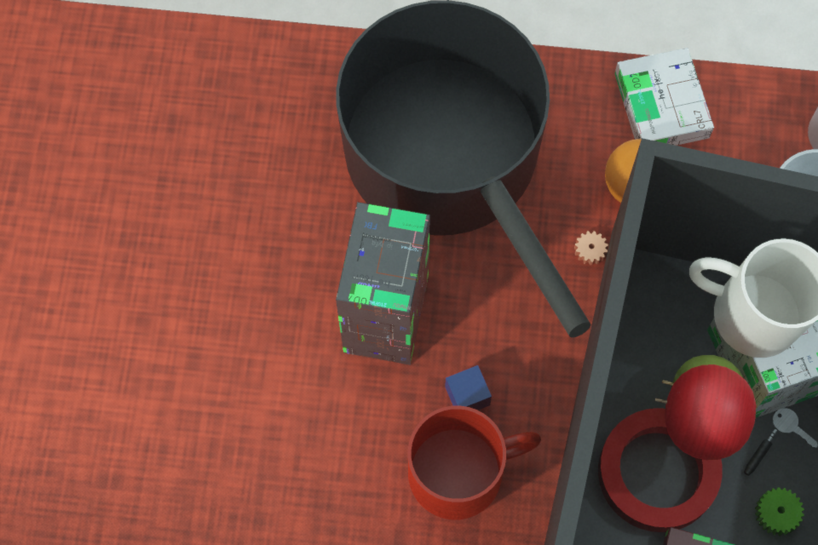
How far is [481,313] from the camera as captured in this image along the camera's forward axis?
153.8 cm

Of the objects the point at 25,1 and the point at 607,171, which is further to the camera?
the point at 25,1

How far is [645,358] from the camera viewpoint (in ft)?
4.983

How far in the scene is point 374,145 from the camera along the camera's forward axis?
1594mm

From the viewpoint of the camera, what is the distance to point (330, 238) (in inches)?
61.59

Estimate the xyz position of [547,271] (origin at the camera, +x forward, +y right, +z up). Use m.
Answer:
(1.409, 0.122, 0.001)

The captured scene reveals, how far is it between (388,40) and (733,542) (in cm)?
57.8

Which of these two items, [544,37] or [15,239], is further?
[544,37]

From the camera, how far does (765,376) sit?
1409 millimetres

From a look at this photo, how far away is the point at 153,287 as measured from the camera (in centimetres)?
154.8

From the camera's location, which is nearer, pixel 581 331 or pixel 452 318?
pixel 581 331

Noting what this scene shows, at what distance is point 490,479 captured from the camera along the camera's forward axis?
58.21 inches

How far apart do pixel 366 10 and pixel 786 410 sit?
1125 millimetres

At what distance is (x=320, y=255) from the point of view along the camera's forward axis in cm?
155.9

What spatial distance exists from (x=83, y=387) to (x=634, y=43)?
3.841 ft

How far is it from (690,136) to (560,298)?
286 mm

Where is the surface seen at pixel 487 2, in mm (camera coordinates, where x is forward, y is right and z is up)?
(2405, 119, 407)

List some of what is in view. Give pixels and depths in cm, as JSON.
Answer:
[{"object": "mug", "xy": [770, 290], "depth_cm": 142.9}, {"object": "box", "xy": [664, 98], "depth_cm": 158.5}]
